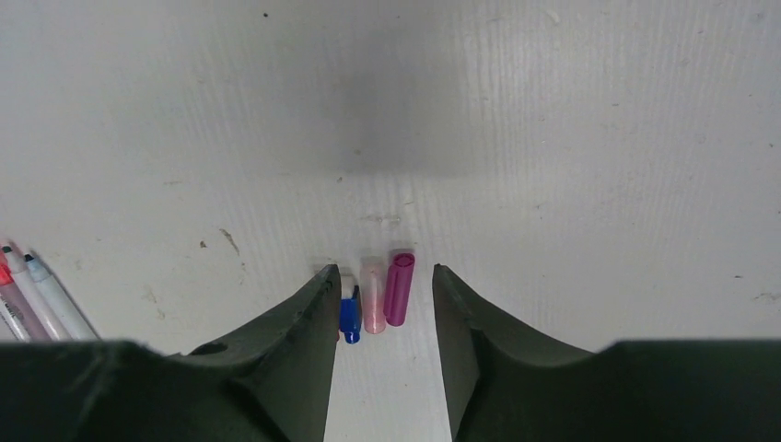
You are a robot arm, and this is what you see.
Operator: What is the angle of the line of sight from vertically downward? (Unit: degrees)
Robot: 26
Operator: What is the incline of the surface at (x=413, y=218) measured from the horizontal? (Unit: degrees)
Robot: 0
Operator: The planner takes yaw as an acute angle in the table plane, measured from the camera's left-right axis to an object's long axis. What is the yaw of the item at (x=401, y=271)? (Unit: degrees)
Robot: 83
